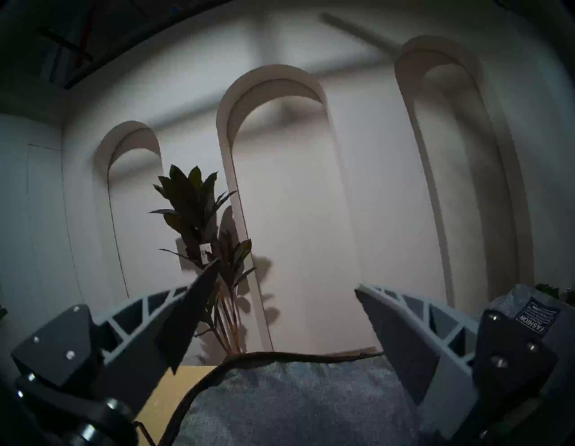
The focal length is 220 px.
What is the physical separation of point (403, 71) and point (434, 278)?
5.036ft

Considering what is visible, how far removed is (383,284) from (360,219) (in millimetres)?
445

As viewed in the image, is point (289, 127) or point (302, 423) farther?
point (289, 127)

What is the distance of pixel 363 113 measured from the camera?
1.369 m

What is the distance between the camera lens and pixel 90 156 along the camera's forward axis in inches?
66.92

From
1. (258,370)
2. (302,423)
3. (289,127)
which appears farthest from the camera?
(289,127)

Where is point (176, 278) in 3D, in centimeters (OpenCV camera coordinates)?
(-90.6, 46.7, 177.6)

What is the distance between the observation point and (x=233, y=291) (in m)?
1.509

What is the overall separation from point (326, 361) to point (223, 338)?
1.462m

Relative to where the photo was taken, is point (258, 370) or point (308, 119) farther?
point (308, 119)

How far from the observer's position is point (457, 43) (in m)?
1.238

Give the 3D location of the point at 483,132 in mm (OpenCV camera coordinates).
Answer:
(1523, -697, 1395)

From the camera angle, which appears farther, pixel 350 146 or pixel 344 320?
pixel 344 320

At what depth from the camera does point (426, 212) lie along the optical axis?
131.6 centimetres

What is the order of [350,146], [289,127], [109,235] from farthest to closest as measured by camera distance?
[109,235]
[289,127]
[350,146]

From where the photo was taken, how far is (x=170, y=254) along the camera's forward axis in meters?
1.780

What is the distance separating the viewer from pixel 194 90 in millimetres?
1544

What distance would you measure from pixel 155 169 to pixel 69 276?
1.300m

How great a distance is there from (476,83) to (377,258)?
5.387ft

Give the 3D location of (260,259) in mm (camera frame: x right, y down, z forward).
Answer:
(-185, 286, 1690)

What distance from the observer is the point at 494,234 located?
1.396 m

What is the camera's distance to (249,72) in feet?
4.882

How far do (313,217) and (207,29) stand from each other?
177.1 cm
